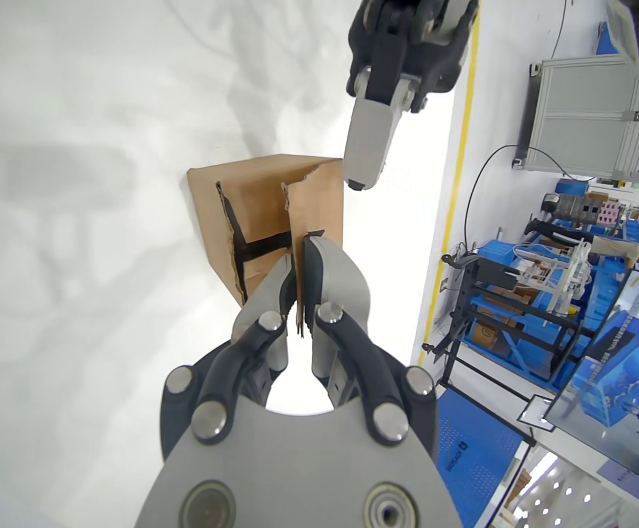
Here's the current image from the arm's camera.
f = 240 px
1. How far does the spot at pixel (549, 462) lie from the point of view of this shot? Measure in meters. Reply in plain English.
The spot at pixel (549, 462) sits 3.004 m from the camera.
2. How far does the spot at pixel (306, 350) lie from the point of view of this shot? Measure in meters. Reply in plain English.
The spot at pixel (306, 350) sits 0.335 m from the camera.
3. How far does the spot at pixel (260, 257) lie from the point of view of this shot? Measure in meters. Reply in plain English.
The spot at pixel (260, 257) sits 0.137 m from the camera.
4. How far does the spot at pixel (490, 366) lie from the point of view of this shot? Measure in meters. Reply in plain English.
The spot at pixel (490, 366) sits 2.848 m from the camera.
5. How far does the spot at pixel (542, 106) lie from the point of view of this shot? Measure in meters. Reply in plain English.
The spot at pixel (542, 106) sits 2.171 m from the camera.
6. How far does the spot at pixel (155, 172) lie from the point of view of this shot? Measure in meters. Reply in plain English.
The spot at pixel (155, 172) sits 0.161 m from the camera.
